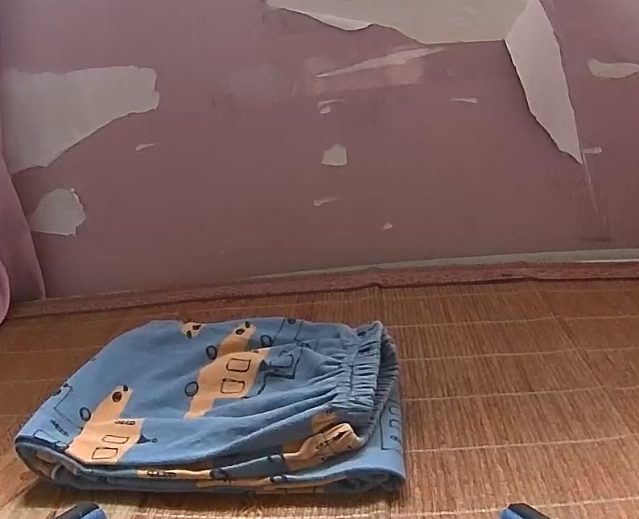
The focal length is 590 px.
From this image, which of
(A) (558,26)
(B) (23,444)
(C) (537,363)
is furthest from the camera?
(A) (558,26)

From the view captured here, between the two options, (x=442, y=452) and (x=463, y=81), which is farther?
(x=463, y=81)

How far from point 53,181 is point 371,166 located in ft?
1.272

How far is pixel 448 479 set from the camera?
0.303m

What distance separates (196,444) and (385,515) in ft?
0.359

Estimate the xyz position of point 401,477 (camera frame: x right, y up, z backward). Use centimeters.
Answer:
(4.2, -11.0, -29.1)

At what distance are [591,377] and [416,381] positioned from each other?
12.7cm

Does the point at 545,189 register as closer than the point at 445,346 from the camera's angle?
No

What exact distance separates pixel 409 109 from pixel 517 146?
12.5 centimetres

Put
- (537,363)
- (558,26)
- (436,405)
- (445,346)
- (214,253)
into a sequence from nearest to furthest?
(436,405)
(537,363)
(445,346)
(558,26)
(214,253)

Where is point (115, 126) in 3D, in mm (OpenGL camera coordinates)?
(-239, 164, -682)

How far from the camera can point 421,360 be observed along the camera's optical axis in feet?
1.468

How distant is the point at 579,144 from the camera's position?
0.634 metres

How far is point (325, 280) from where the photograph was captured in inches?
24.87

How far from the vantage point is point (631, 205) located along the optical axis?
2.105 feet

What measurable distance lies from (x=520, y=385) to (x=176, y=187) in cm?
45.8

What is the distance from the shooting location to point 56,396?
0.353 metres

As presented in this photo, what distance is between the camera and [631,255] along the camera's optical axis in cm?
63.8

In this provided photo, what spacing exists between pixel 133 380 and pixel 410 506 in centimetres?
20.6

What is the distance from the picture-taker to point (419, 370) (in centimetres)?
43.1

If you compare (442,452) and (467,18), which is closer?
(442,452)

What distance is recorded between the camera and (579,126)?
62.9 cm

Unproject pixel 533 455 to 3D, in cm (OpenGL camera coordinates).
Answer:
(12.3, -10.7, -31.5)
